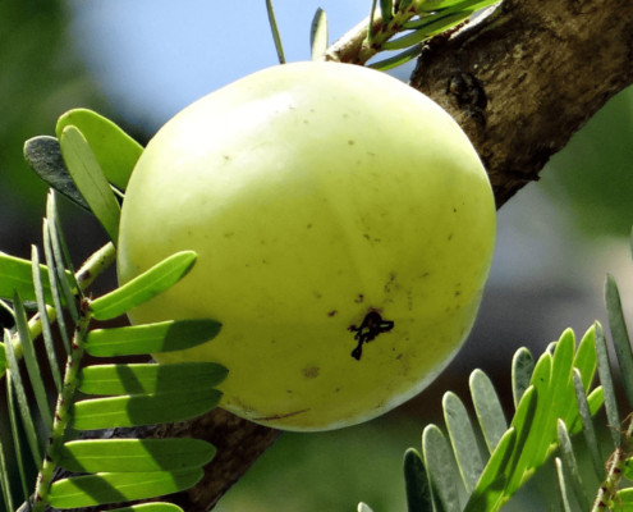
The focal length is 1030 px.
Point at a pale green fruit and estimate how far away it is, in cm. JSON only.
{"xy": [316, 240], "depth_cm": 8.5}
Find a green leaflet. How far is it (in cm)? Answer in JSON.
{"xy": [134, 455], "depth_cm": 8.9}
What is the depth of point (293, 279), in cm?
8.5
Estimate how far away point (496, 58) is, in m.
0.12
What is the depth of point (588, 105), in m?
0.13
